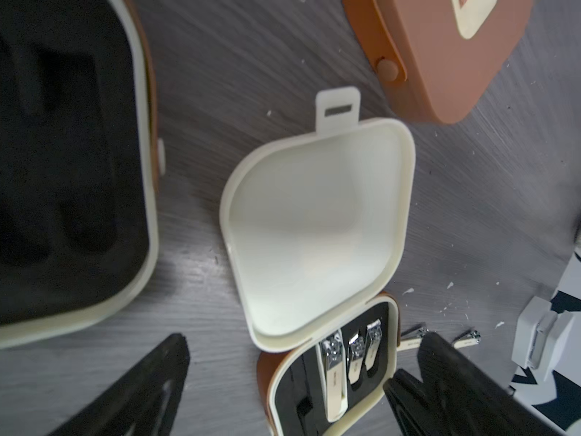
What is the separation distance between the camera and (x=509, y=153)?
0.774 ft

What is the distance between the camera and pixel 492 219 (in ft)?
0.856

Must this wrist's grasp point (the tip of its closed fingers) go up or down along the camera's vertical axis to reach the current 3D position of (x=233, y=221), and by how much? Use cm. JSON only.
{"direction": "up", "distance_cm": 4.6}

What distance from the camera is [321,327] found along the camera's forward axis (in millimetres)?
142

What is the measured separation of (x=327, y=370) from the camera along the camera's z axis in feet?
0.510

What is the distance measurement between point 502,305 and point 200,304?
45.1 centimetres

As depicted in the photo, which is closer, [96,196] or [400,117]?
[96,196]

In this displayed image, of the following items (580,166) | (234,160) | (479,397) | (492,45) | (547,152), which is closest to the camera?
(479,397)

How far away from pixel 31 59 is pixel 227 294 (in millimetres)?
105

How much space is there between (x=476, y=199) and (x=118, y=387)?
28.3 cm

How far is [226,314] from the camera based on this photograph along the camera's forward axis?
131 millimetres

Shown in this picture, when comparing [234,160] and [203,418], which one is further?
[203,418]

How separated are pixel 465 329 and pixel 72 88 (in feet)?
1.369

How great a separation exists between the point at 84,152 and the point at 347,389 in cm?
19.7

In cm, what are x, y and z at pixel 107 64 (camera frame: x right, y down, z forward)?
(-5.5, -4.4, 7.4)

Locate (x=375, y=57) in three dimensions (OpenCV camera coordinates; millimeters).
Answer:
(43, -76, 120)

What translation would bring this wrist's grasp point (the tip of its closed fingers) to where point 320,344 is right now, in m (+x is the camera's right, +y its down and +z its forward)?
(0.015, 0.023, 0.050)

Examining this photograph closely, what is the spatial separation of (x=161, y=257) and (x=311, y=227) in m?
0.072

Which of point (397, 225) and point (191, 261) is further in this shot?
point (397, 225)

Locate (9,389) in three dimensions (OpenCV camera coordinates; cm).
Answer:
(-10.4, 5.9, 9.5)

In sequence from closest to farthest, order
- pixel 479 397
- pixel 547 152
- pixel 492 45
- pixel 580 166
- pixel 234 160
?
1. pixel 479 397
2. pixel 234 160
3. pixel 492 45
4. pixel 547 152
5. pixel 580 166

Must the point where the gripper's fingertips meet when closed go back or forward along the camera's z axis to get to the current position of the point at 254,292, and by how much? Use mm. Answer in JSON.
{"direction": "forward", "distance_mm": 29}

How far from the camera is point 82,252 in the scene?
0.274 feet

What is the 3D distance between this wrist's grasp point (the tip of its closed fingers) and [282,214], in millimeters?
56

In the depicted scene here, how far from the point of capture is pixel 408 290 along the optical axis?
0.216 m

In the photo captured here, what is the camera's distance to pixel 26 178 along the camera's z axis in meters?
0.074

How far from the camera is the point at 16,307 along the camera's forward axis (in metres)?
0.077
